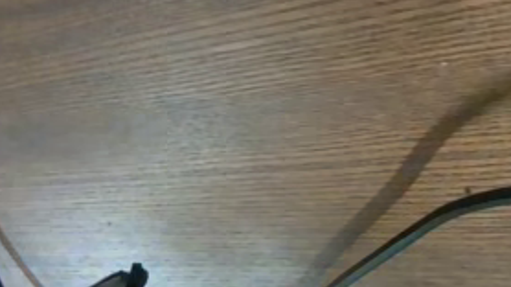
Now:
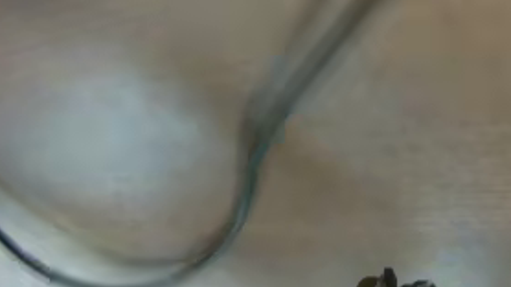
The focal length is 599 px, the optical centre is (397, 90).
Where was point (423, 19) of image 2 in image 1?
[486, 224]
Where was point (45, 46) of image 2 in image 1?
[130, 187]
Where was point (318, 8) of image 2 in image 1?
[393, 199]
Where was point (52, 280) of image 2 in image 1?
out of view
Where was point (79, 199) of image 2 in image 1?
out of view
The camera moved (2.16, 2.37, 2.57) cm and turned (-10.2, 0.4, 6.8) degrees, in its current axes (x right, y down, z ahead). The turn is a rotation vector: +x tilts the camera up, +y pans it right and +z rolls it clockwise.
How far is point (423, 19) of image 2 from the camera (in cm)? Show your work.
In image 1: (486, 224)
Lens distortion: small
Corrected for the turn = (486, 224) rotated by (10.2, -0.4, -6.8) degrees = (488, 104)
Parallax in y = 104 - 19 = 85 px
Pixels from centre = 104 - 90 = 14 px
Depth = (focal length * move down - pixels from centre * move ahead) / parallax = (599 * 2.37 - 14 * 2.57) / 85 = (1419.63 - 35.98) / 85 = 1383.65 / 85 = 16.3 cm
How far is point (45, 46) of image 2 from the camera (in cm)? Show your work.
In image 1: (130, 187)
Lens distortion: small
Corrected for the turn = (130, 187) rotated by (10.2, -0.4, -6.8) degrees = (137, 111)
Parallax in x = 137 - 45 = 92 px
Pixels from centre = 137 - 397 = -260 px
Depth = (focal length * move right - pixels from centre * move ahead) / parallax = (599 * 2.16 - (-260) * 2.57) / 92 = (1293.84 - (-668.2)) / 92 = 1962.04 / 92 = 21.3 cm
